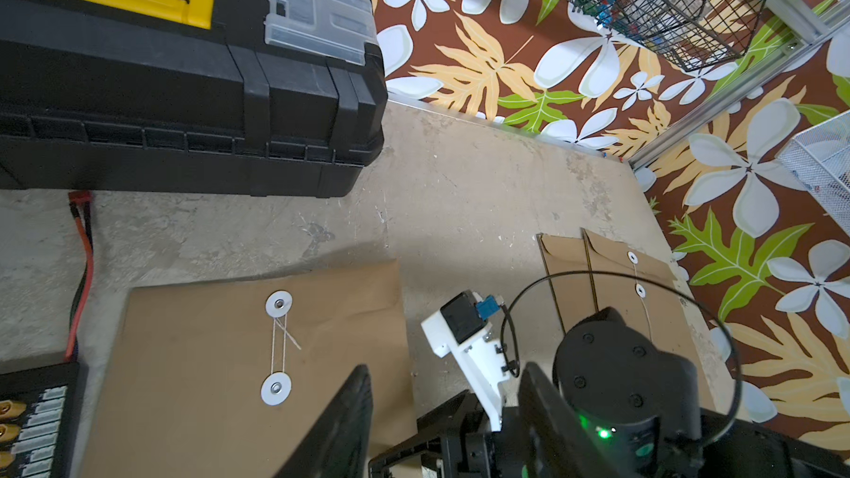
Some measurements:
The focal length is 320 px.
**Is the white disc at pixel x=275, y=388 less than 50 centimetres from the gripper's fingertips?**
yep

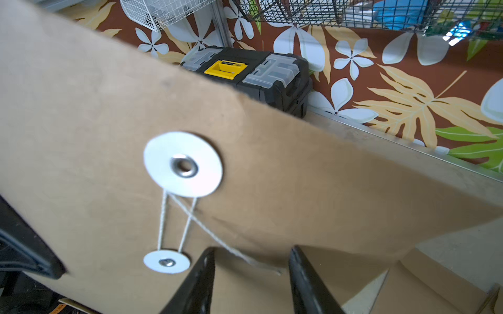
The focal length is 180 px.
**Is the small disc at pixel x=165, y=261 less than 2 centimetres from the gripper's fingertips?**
nope

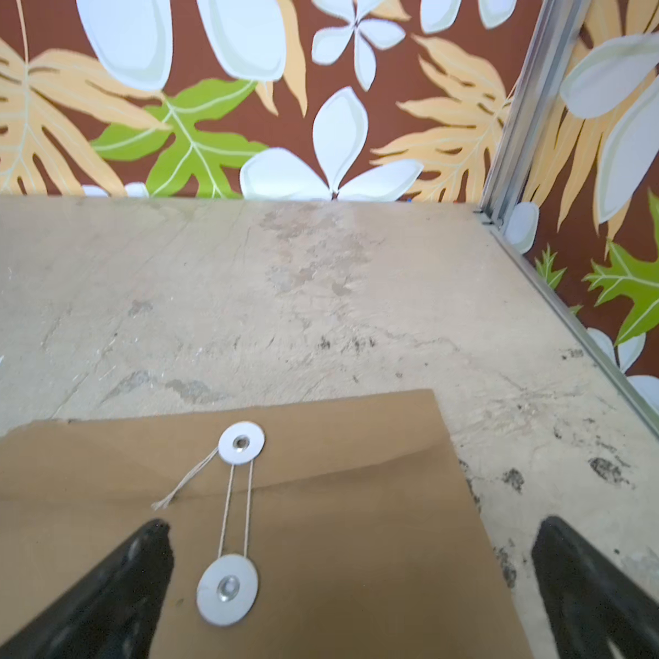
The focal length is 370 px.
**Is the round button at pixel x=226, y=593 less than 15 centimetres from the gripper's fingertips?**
yep

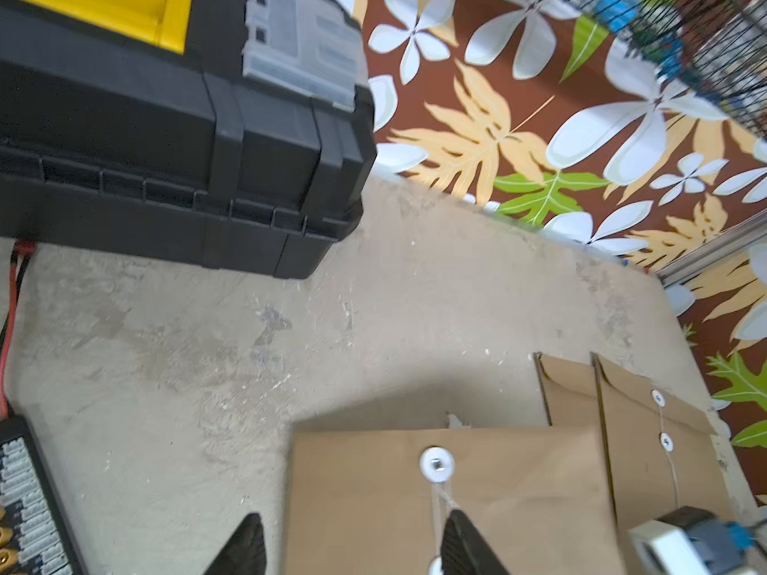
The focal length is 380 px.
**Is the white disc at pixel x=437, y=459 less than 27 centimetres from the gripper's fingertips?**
yep

